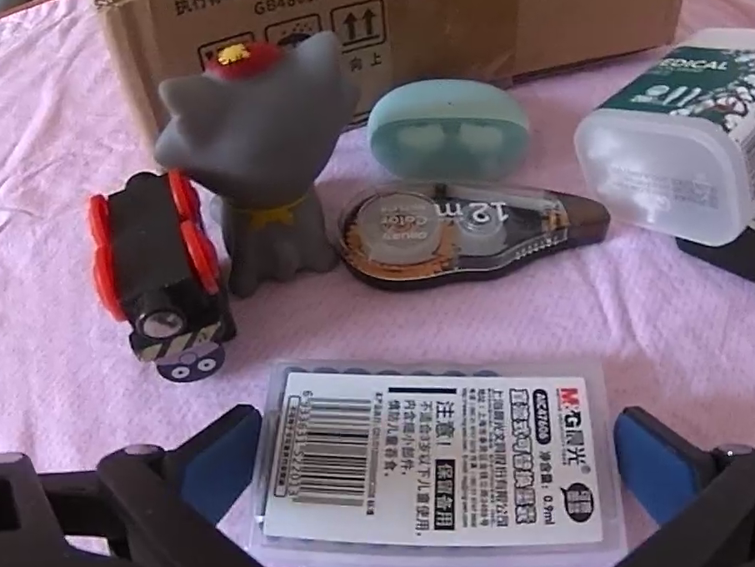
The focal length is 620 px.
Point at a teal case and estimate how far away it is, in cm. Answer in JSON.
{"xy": [431, 130], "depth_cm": 21.0}
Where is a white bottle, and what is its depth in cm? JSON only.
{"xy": [686, 153], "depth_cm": 16.4}
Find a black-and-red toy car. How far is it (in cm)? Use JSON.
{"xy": [157, 269], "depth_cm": 13.5}
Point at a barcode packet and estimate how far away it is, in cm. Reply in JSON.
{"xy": [380, 465], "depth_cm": 13.8}
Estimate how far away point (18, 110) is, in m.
0.26
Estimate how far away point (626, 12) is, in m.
0.25
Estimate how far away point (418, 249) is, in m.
0.18
